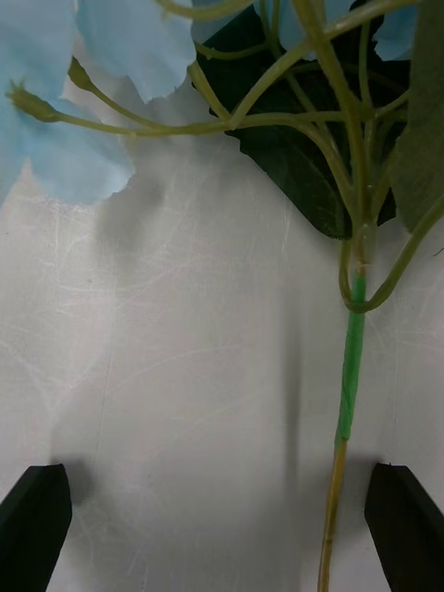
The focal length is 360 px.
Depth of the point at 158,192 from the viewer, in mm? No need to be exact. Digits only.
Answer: 98
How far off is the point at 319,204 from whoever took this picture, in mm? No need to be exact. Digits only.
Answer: 87
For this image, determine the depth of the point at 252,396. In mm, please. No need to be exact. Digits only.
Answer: 103
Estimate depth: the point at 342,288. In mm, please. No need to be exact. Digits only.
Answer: 93
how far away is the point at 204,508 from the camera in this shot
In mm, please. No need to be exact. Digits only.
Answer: 106
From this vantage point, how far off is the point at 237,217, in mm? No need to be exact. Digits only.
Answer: 98
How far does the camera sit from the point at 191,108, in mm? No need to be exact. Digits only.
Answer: 96
